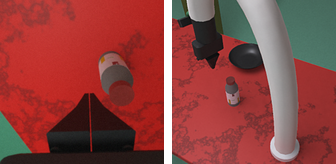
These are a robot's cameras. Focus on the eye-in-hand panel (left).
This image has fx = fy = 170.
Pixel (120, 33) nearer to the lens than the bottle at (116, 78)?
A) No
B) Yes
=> A
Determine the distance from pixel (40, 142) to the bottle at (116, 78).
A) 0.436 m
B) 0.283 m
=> B
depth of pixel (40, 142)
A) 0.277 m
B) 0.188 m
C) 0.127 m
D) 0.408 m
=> D
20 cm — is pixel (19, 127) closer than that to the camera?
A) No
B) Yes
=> A
